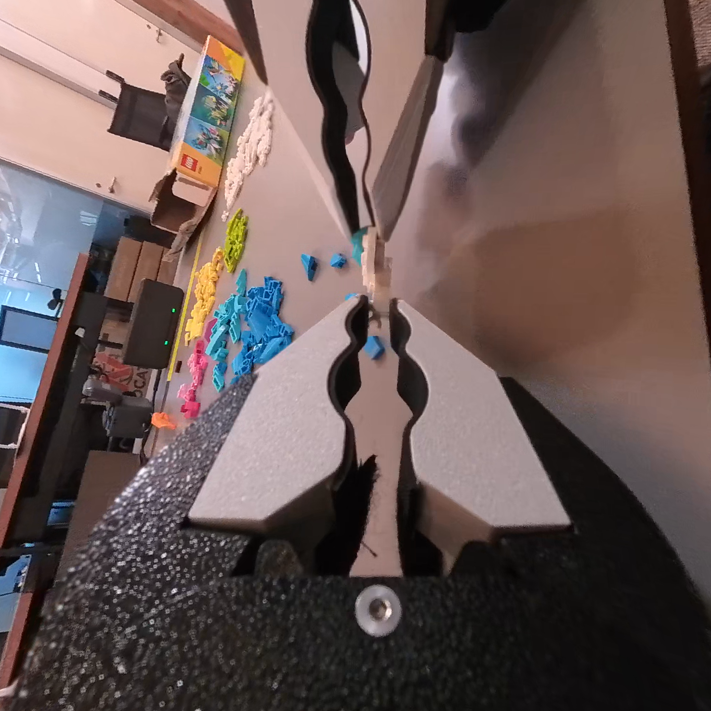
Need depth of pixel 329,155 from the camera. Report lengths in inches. 5.6in.
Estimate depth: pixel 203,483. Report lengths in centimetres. 7.2cm.
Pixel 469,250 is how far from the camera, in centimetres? 14.3cm.
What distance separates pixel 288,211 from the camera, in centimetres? 31.6cm.
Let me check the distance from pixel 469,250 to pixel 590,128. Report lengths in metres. 0.051m.
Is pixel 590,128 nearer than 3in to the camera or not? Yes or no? No.
